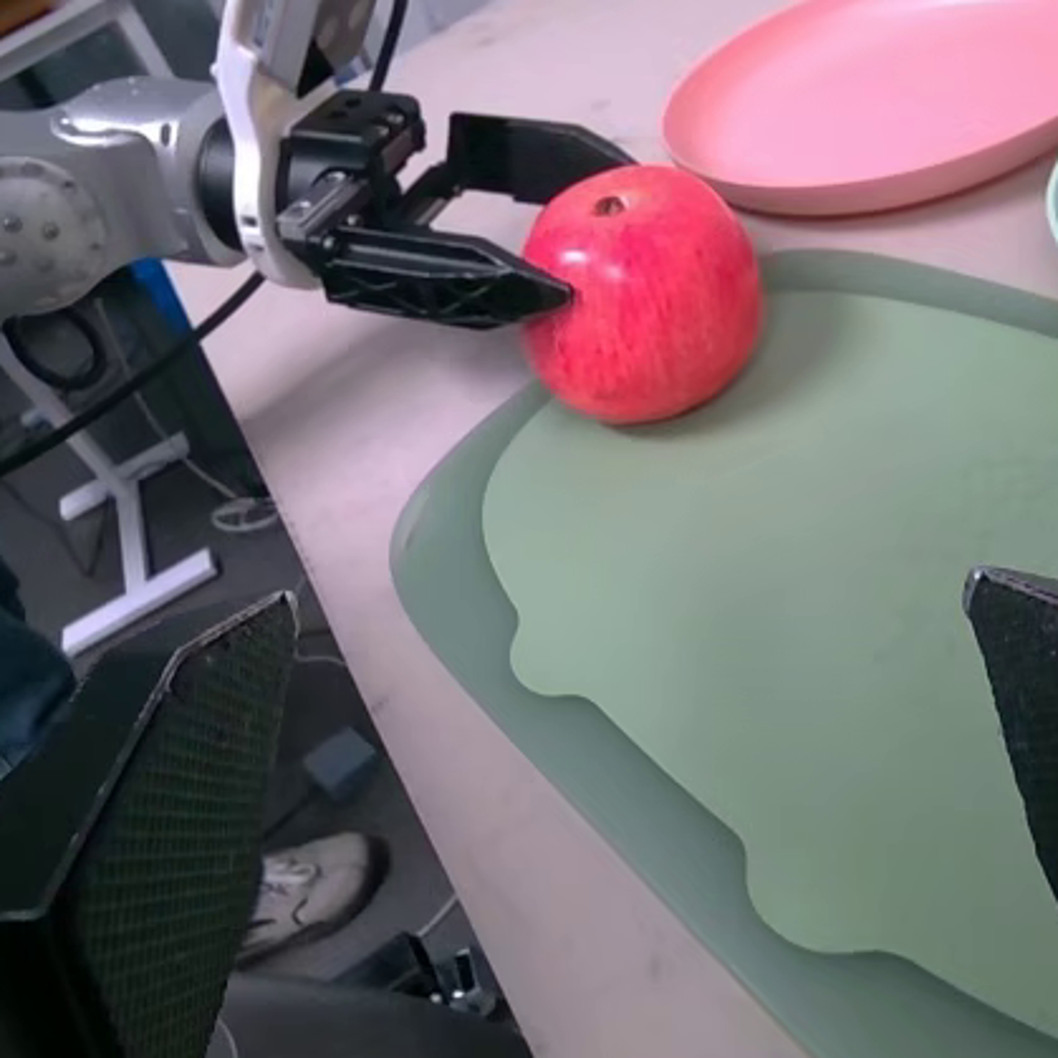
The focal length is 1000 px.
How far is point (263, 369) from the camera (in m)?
0.46
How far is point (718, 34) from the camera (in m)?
0.52
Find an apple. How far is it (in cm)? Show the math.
Pixel: (655, 334)
Edges: (639, 165), (646, 420)
Size in pixels = sqrt((646 - 639)^2 + (420 - 165)^2) = 255 px
True size ≈ 7.7 cm
Depth = focal length * true size / size in pixels = 1000 * 7.7 / 255 = 30.2 cm
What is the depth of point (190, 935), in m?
0.07
